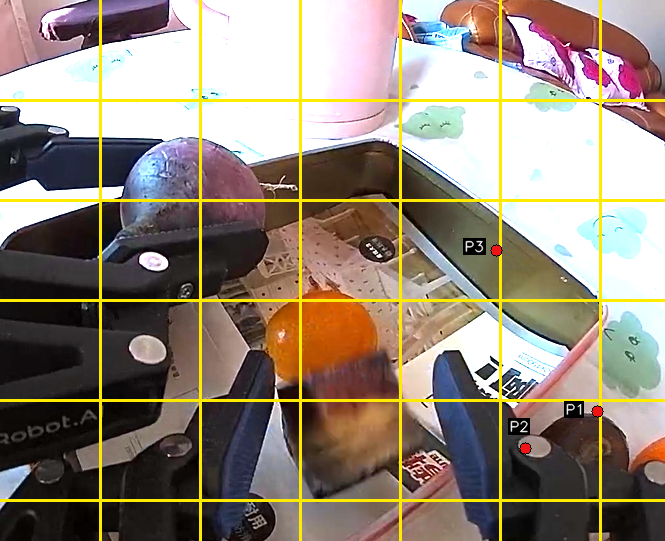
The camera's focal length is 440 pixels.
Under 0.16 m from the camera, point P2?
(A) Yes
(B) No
(A)
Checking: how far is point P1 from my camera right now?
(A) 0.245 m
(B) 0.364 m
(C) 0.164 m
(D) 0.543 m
(C)
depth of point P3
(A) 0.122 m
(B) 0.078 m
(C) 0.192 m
(C)
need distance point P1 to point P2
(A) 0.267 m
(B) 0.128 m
(B)
